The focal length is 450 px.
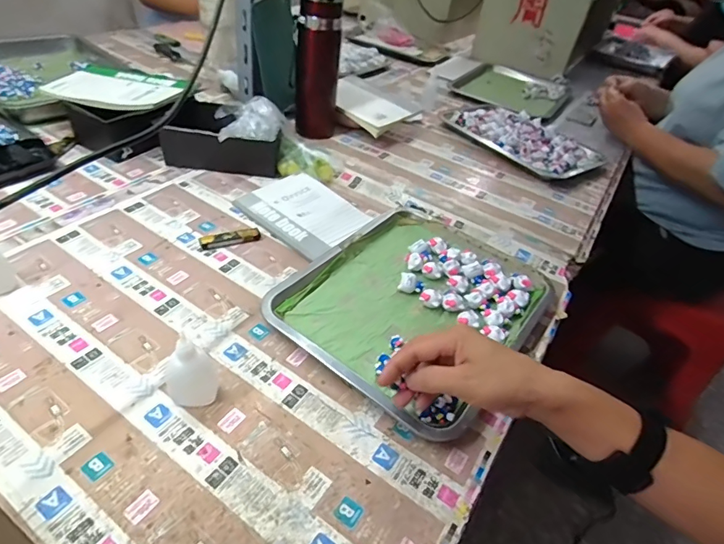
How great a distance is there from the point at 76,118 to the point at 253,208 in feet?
1.069

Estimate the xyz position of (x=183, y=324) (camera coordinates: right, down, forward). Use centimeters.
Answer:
(-19.8, 5.8, 49.6)

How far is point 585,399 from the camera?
1.159 feet

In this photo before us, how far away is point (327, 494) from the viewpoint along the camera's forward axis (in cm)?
38.0

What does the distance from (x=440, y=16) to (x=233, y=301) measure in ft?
3.620

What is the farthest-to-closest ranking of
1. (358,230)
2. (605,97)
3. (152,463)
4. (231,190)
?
(605,97)
(231,190)
(358,230)
(152,463)

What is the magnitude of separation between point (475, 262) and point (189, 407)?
385 millimetres

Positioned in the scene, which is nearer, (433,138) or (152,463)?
(152,463)

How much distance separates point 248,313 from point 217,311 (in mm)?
36

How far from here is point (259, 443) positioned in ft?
1.332

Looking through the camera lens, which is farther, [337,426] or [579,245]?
[579,245]

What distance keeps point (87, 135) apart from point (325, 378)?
578 mm

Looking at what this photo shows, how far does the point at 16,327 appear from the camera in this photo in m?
0.466

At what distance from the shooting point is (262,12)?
2.387ft

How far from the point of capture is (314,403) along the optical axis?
0.446m

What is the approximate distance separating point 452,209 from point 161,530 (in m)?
0.545

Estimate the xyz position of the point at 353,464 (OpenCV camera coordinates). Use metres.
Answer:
(-0.008, 0.173, 0.403)

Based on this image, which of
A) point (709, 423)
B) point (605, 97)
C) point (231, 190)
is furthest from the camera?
point (709, 423)

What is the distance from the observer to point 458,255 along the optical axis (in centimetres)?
60.9

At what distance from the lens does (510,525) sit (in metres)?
1.036

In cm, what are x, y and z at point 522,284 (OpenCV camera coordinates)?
(20.6, 1.6, 57.5)

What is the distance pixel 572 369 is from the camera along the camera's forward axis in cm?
127.1
